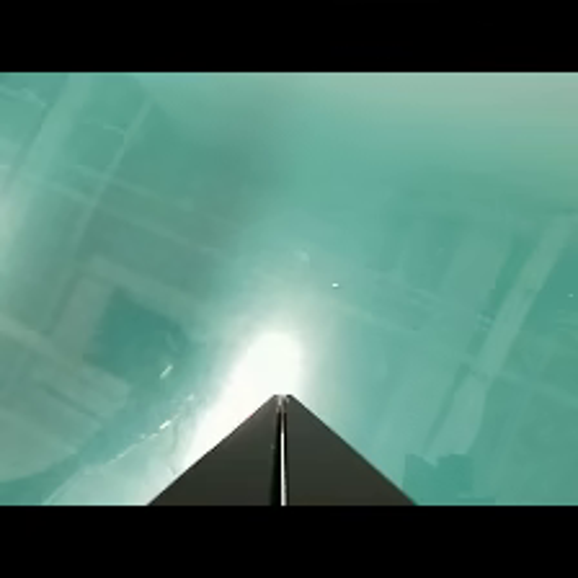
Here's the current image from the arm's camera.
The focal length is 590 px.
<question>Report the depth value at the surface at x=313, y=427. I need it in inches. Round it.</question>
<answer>I'd estimate 6 inches.</answer>
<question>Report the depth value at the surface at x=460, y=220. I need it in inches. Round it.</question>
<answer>I'd estimate 15 inches.</answer>
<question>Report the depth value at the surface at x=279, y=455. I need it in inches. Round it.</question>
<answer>I'd estimate 6 inches.</answer>
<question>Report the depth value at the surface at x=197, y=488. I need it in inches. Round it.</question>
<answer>I'd estimate 4 inches.</answer>
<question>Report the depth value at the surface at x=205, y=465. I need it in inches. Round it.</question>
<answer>I'd estimate 5 inches.</answer>
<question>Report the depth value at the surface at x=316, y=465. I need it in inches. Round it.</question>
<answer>I'd estimate 5 inches.</answer>
